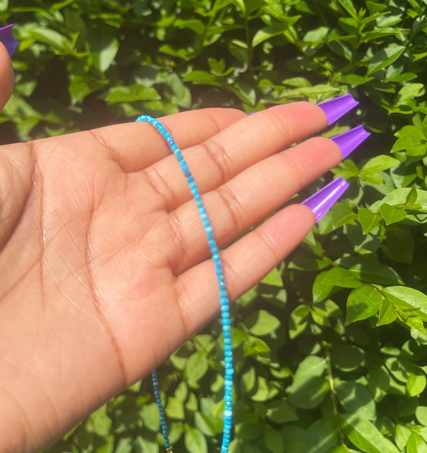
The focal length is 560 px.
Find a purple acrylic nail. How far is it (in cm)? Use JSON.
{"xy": [326, 197], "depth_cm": 21.5}
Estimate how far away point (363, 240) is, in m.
0.216
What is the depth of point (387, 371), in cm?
23.3
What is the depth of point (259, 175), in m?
0.221
